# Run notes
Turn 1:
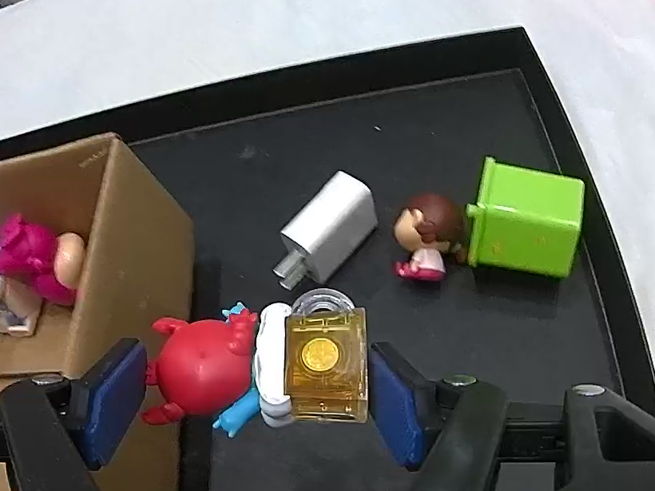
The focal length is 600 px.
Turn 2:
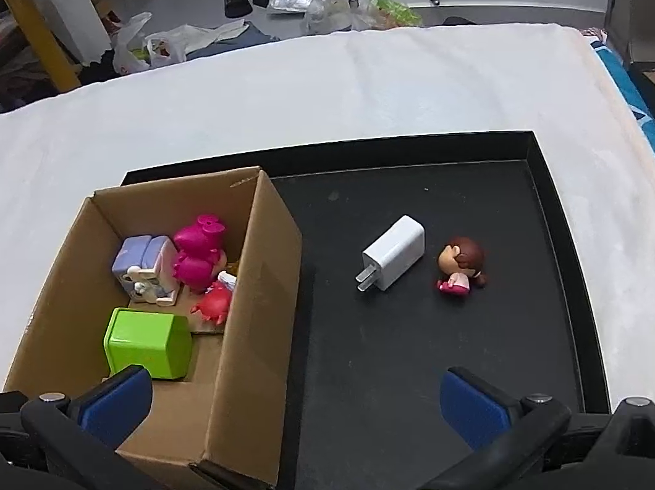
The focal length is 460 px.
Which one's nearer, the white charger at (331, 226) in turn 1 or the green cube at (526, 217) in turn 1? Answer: the green cube
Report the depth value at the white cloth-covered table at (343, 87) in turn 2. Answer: approx. 0.505 m
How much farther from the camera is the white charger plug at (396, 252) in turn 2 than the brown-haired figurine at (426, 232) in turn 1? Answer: 0.055 m
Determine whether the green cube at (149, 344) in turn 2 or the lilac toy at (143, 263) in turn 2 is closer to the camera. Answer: the green cube
